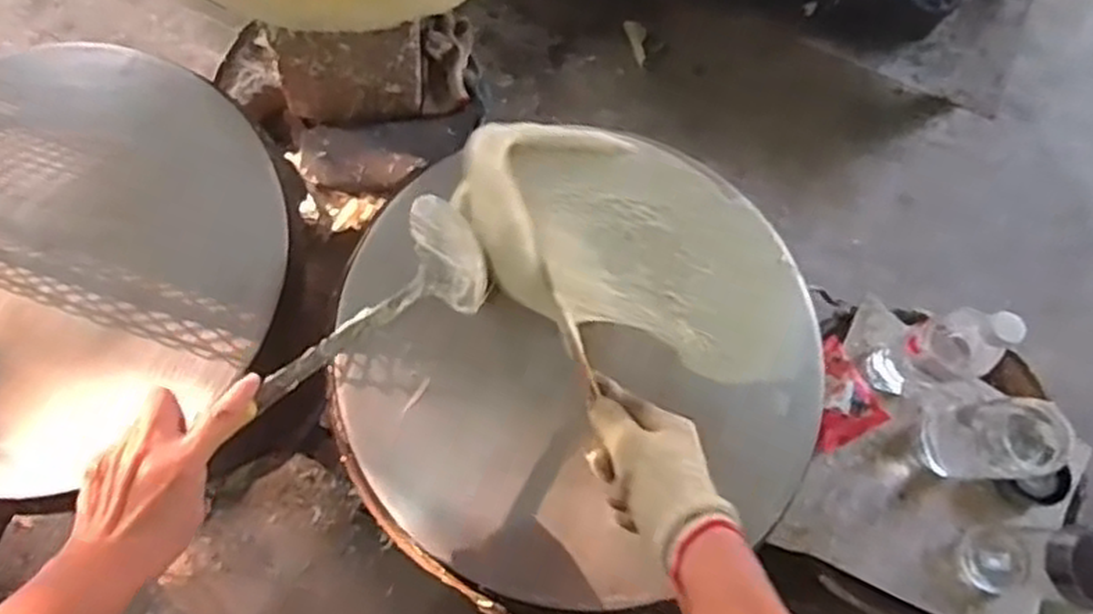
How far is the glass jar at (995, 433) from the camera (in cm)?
85.1
